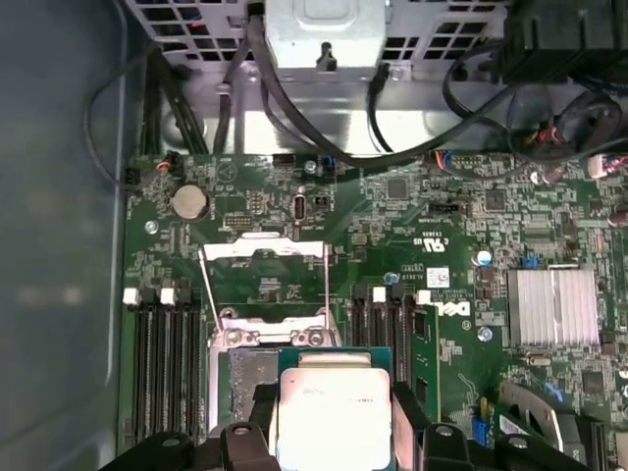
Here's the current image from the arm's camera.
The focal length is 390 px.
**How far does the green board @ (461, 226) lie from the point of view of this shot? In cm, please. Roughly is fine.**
23 cm

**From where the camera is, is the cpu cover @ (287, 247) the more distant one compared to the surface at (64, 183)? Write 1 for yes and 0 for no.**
1

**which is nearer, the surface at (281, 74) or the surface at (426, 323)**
the surface at (281, 74)

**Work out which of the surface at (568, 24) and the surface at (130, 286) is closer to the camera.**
the surface at (568, 24)

